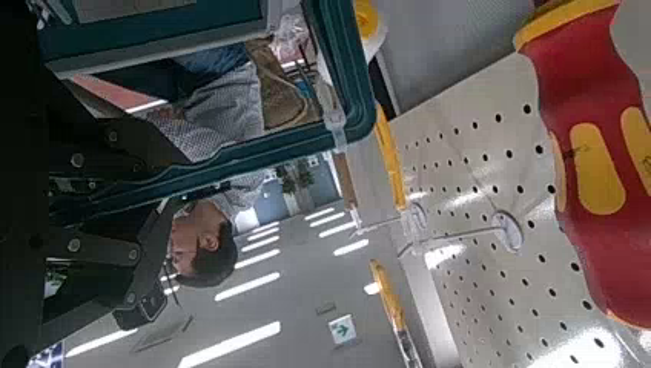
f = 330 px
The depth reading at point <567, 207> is 10.0 cm.
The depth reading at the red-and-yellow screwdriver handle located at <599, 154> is 9.0 cm.
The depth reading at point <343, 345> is 287.3 cm.
